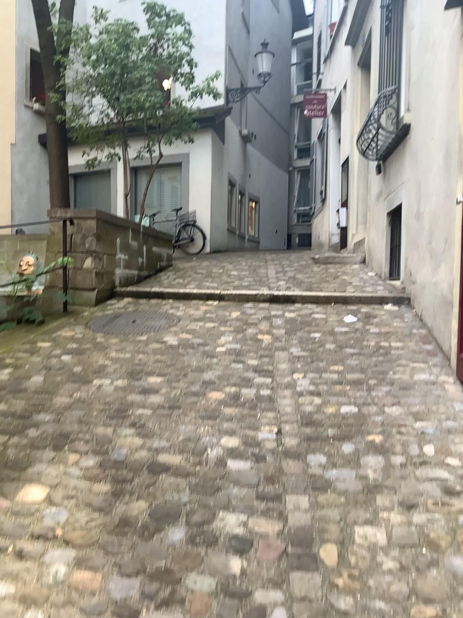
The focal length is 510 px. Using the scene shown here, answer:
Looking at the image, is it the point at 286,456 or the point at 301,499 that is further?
the point at 286,456

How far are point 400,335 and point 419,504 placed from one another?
1929mm

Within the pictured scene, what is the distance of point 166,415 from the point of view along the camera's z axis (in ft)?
7.94

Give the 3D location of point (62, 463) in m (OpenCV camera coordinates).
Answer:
(-0.66, 0.63, 2.02)

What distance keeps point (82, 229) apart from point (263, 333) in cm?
205

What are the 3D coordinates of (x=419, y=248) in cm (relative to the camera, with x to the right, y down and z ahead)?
(154, -44, 418)

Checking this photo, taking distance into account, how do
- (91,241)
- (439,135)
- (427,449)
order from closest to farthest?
1. (427,449)
2. (439,135)
3. (91,241)

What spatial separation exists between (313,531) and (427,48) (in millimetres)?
3370

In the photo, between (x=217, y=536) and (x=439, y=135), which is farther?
(x=439, y=135)

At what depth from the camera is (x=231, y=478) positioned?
1.96m

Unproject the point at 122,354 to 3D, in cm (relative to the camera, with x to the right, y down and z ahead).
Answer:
(-67, 33, 319)

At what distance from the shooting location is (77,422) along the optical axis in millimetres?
2334

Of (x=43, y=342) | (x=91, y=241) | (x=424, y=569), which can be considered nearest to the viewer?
(x=424, y=569)

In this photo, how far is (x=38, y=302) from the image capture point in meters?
4.32

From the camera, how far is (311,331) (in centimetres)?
371

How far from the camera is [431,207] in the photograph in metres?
3.99

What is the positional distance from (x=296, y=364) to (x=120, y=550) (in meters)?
1.71

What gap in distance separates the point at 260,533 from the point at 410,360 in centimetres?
179

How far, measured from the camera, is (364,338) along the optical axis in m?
3.52

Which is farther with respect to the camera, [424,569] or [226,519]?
[226,519]

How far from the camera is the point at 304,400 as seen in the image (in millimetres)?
2596

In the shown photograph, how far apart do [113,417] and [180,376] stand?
572mm

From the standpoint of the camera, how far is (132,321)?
12.8 feet
